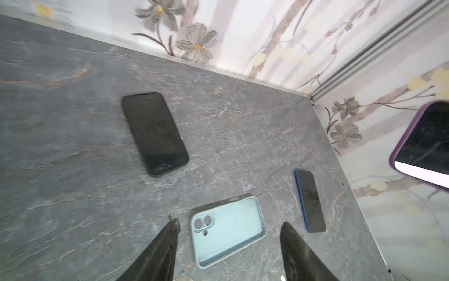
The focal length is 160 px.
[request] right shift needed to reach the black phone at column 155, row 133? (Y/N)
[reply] N.
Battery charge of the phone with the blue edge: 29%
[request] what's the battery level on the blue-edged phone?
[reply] The blue-edged phone is at 29% battery.
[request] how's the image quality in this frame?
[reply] Slightly blurry and a bit washed out
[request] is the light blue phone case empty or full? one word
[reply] Empty
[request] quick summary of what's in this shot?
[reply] Looking down past dark gripper fingers at a grey marbled surface with a pale blue phone case or phone back and several dark-screened phones, next to flower-patterned panels.
